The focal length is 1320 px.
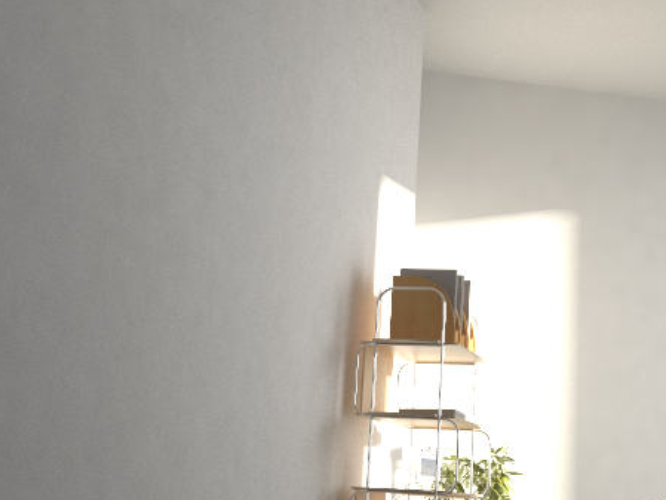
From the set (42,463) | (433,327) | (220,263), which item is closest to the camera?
(42,463)

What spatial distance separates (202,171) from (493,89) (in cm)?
353

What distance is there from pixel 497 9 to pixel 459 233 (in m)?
1.27

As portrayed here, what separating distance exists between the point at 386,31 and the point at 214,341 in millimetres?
2083

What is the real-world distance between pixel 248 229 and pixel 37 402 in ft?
3.98

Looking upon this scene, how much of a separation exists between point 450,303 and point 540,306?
1.92 meters

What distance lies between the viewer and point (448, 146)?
262 inches

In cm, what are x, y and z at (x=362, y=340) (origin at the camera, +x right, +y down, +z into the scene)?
(11, 33, 495)

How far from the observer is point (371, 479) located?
5.08 m

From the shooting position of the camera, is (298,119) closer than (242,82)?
No

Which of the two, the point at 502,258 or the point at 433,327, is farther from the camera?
the point at 502,258

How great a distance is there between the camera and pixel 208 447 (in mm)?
3544

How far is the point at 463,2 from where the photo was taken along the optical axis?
5743 mm

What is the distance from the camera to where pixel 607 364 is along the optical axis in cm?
660

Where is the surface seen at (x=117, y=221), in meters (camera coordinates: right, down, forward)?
(-0.49, -0.07, 3.02)

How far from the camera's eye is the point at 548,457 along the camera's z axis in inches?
254

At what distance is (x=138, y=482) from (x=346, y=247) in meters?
1.75

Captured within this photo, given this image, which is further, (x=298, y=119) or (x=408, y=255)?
(x=408, y=255)

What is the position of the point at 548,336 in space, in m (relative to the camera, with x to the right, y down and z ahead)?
(1.07, 0.43, 6.57)

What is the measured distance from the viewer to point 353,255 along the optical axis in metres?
4.83

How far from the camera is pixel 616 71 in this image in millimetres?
6520

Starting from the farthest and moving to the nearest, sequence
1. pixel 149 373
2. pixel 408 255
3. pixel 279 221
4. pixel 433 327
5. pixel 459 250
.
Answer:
pixel 459 250 → pixel 408 255 → pixel 433 327 → pixel 279 221 → pixel 149 373

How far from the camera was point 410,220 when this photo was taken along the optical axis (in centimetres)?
564
